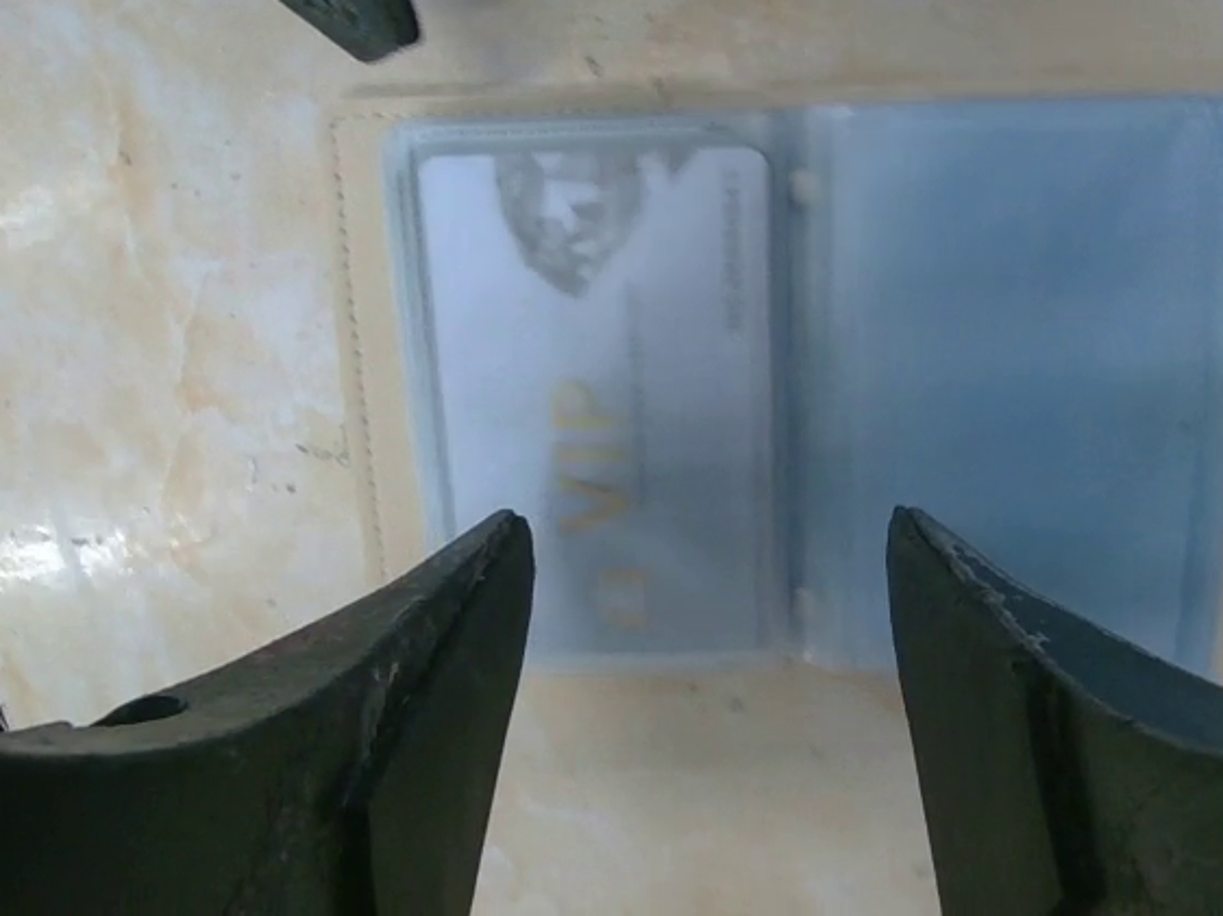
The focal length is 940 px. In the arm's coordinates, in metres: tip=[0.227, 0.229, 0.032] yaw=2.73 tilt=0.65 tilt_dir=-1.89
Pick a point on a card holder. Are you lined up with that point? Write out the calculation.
Card holder: pixel (788, 318)
Going straight down, the gripper lands at: (714, 508)
Gap right in the picture ~ 0.012 m
Gap up in the picture ~ 0.033 m
Picture right, in the arm's axes = (cos(yaw), sin(yaw)) = (cos(2.73), sin(2.73)) = (-0.916, 0.400)
Picture up, in the arm's axes = (-sin(yaw), cos(yaw)) = (-0.400, -0.916)
Move = gap right * picture right + gap up * picture up = 0.012 * (-0.916, 0.400) + 0.033 * (-0.400, -0.916) = (-0.024, -0.025) m
New position = tip + move = (0.227, 0.229) + (-0.024, -0.025) = (0.203, 0.204) m
Distance to move = sqrt((-0.024)**2 + (-0.025)**2) = 0.035 m
Lined up (within 0.02 m)? 0.035 >= 0.02, so no
